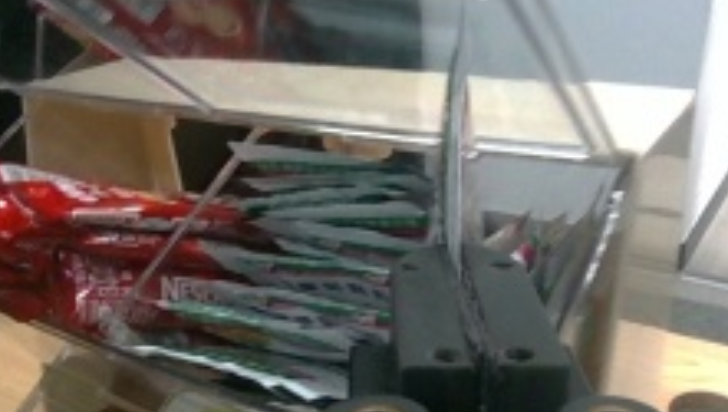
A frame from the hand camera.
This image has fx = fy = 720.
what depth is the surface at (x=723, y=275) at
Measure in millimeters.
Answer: 1794 millimeters
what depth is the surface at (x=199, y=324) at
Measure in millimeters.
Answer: 222 millimeters
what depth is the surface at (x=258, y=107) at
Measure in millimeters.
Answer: 245 millimeters
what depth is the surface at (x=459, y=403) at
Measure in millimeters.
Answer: 78 millimeters
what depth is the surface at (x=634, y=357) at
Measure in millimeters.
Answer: 211 millimeters
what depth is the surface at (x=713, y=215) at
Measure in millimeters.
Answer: 2065 millimeters
